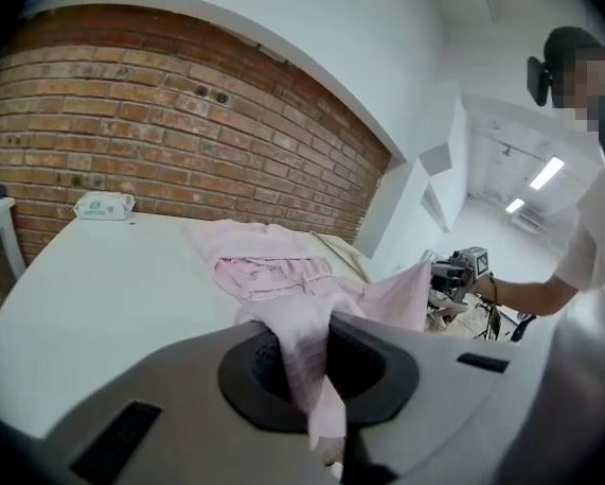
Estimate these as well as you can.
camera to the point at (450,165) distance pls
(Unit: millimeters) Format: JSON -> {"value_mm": 863}
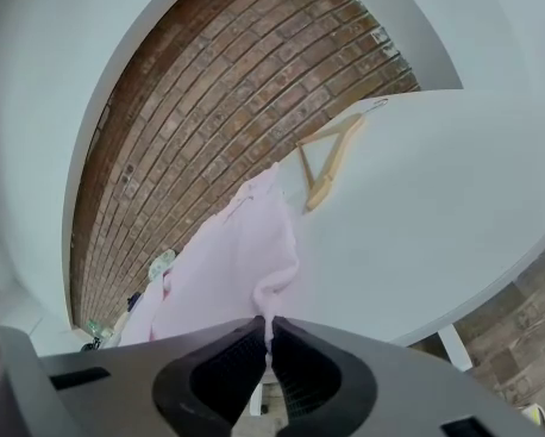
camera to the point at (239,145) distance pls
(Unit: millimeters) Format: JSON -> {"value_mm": 611}
